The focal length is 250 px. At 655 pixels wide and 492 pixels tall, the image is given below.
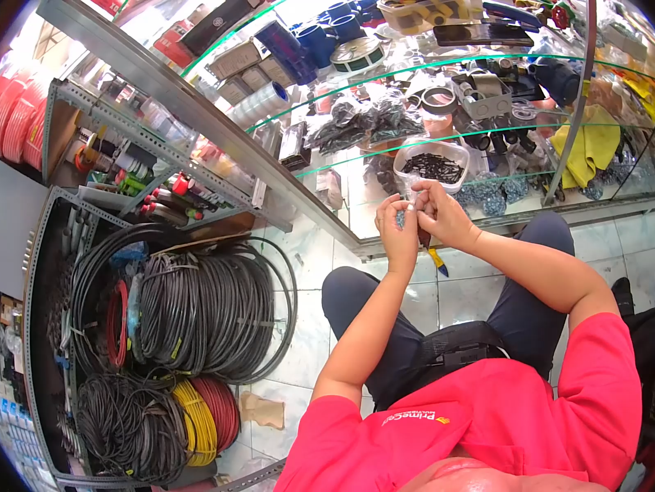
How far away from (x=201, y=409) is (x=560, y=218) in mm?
1344

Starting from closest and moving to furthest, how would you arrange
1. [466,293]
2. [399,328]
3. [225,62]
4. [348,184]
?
[225,62], [399,328], [466,293], [348,184]

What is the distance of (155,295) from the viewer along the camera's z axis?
764 millimetres

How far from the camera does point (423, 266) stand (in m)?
0.845

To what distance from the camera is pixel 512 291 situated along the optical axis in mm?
363

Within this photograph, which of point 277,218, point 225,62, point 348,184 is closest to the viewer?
point 225,62

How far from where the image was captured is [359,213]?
2.933 ft

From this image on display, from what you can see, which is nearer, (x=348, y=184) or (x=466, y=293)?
(x=466, y=293)

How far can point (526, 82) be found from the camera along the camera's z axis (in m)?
0.374

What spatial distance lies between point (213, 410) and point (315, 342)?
0.610m

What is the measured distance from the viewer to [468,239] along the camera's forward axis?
34.0cm

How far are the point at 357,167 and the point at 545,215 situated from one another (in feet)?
2.351

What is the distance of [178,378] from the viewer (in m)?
0.894

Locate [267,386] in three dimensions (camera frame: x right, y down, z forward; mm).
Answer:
(-276, 629, 986)

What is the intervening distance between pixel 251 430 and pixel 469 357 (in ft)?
3.638

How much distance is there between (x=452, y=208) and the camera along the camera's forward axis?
0.348m

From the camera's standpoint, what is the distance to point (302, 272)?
3.639 feet

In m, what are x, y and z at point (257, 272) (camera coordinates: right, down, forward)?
(-0.345, 0.127, 1.210)

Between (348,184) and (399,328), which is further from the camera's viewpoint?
(348,184)

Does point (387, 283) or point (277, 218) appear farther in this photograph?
point (277, 218)

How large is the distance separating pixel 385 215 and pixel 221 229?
113.8 centimetres

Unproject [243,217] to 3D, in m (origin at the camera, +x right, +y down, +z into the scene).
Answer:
(-0.458, -0.154, 1.316)

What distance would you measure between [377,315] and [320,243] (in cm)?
75.6
